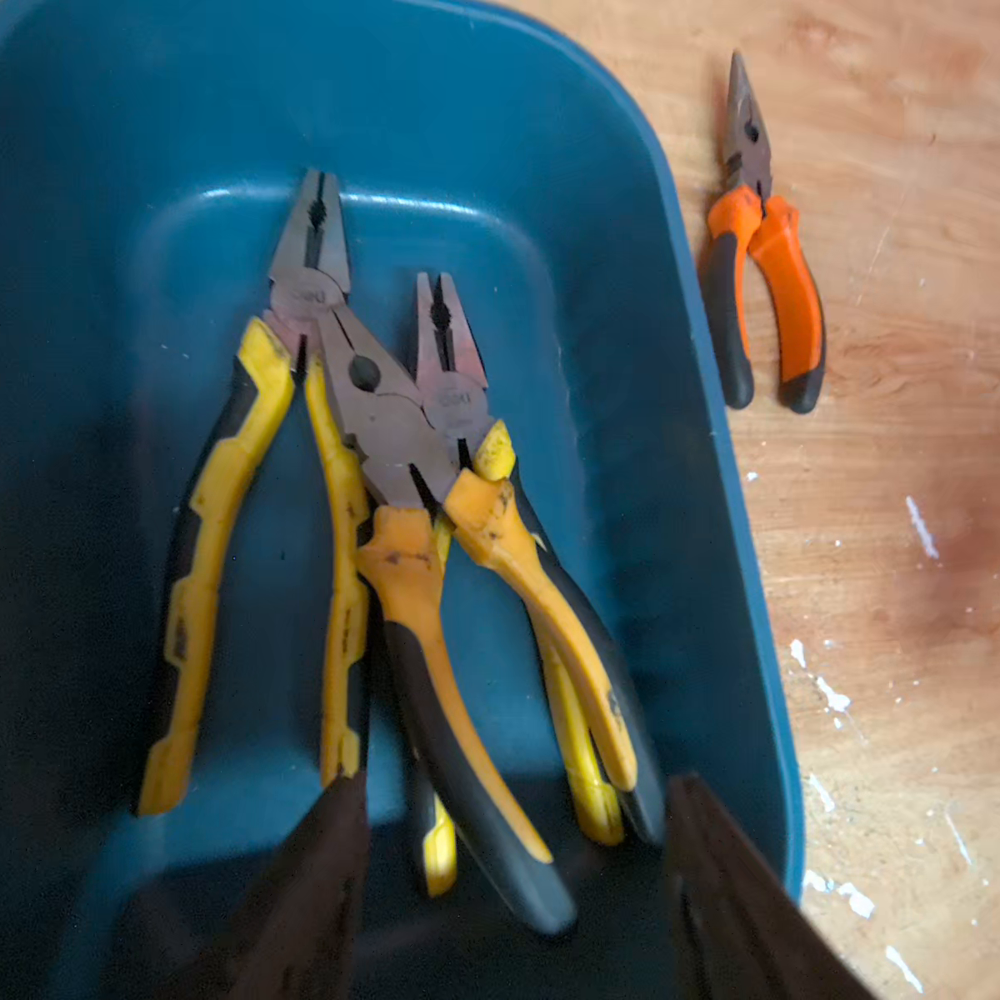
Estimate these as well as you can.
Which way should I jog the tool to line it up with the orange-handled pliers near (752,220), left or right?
Right
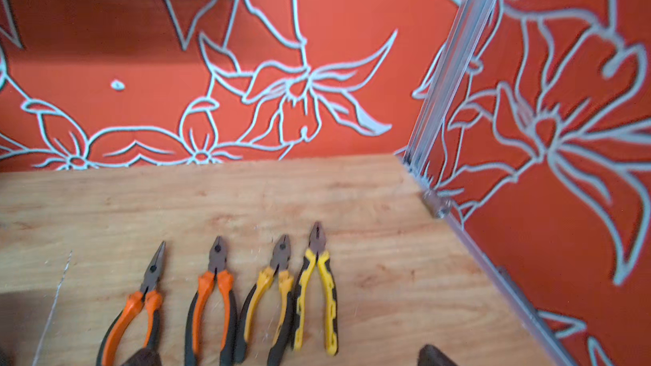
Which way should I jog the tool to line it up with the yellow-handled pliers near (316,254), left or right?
Right
